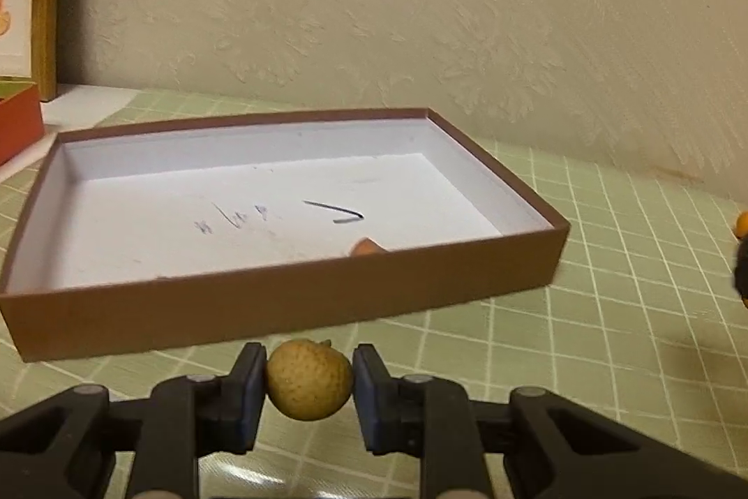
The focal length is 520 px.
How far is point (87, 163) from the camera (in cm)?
40.4
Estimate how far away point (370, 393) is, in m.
0.113
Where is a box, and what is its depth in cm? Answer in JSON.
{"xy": [202, 229], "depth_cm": 35.5}
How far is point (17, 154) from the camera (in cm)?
45.8
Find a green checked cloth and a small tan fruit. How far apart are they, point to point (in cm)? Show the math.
Green checked cloth: at (640, 331), depth ≈ 28.2 cm
Small tan fruit: at (307, 375), depth ≈ 13.4 cm
Difference across the image ≈ 21.3 cm
Depth difference = 28.2 − 13.4 = 14.8 cm
Straight-line distance = √(difference across the image² + depth difference²) = √(21.3² + 14.8²) = 25.9 cm
